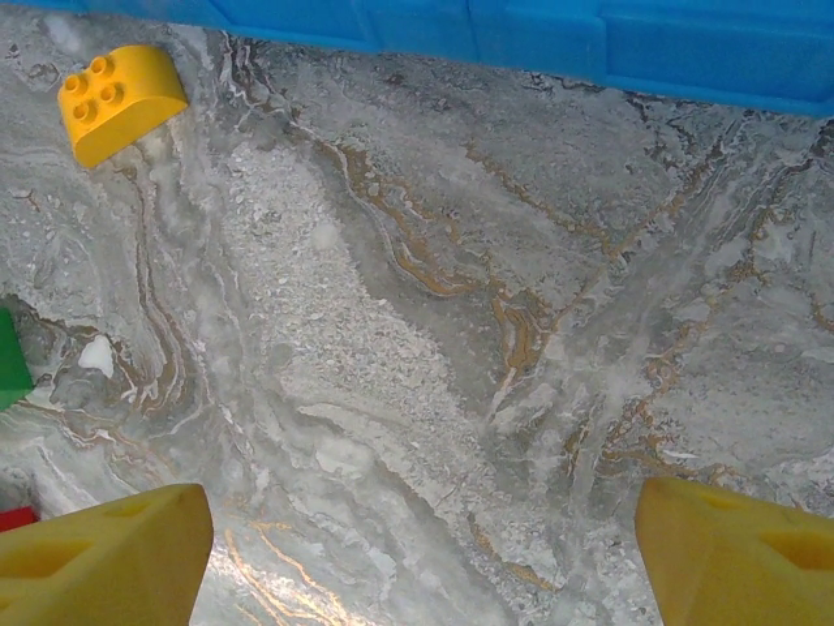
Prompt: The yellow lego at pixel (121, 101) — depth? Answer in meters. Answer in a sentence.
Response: From the lens, the yellow lego at pixel (121, 101) is about 0.232 m away.

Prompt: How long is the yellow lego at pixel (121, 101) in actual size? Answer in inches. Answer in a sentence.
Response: Taking its longest dimension, the yellow lego at pixel (121, 101) measures about 2.3 in.

